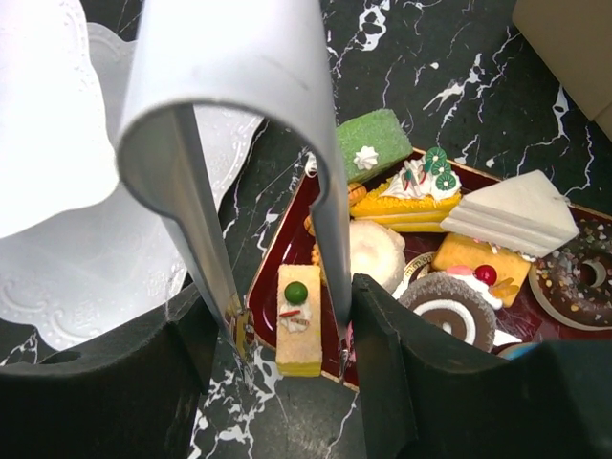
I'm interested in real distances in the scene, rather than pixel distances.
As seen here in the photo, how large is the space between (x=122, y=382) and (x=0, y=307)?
0.33 meters

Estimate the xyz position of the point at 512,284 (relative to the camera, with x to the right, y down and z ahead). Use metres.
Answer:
(0.126, 0.034, 0.252)

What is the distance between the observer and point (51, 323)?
309 millimetres

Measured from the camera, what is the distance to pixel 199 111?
0.34 m

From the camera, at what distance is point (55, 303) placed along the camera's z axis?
0.32 metres

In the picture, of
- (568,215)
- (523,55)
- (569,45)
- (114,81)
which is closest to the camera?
(568,215)

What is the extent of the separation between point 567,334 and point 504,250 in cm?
7.0

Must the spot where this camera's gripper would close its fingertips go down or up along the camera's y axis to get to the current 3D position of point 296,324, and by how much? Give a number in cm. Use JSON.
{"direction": "down", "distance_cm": 3.8}

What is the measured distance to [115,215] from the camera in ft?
1.11

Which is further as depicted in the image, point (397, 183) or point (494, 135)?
point (494, 135)

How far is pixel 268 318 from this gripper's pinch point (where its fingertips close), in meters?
0.15

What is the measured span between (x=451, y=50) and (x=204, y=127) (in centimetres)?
20.7

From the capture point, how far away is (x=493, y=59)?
322 mm

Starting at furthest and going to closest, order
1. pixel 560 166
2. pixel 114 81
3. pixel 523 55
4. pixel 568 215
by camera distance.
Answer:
pixel 114 81 → pixel 523 55 → pixel 560 166 → pixel 568 215

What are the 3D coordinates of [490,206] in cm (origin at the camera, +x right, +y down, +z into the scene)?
(10.5, -1.3, 23.5)

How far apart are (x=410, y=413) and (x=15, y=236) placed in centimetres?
37.6

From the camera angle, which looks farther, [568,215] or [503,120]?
[503,120]

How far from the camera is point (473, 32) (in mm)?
330

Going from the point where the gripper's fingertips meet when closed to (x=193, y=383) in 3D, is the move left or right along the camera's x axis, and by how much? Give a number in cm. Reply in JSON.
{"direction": "left", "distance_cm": 2.0}

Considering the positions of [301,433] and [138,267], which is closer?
[301,433]

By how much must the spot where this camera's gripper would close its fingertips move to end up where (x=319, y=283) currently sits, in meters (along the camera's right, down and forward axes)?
(0.016, 0.016, 0.117)

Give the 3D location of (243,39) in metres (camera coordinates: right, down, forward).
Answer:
(-0.010, -0.030, 0.065)

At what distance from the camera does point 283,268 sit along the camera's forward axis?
270 mm

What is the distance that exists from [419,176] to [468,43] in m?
0.14

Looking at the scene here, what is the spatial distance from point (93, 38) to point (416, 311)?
13.85 inches

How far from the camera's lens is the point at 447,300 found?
0.802 ft

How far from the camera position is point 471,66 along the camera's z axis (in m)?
0.32
